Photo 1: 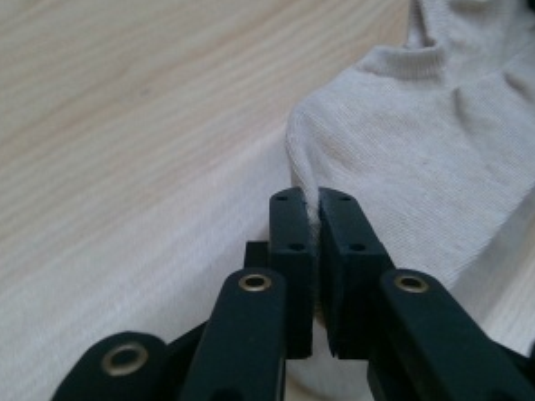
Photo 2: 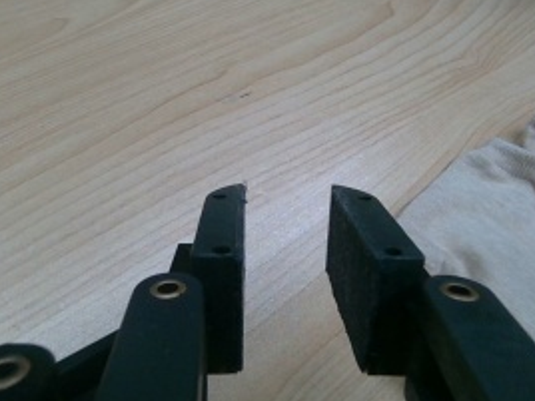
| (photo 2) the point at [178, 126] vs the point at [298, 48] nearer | the point at [178, 126] |
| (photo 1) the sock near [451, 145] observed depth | 163 millimeters |
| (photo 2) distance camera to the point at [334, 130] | 215 millimeters |
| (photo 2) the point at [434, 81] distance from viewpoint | 245 millimeters |
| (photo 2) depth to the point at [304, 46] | 253 millimeters |
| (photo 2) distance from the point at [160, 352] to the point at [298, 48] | 225 millimeters |
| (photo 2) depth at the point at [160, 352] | 58 millimeters |
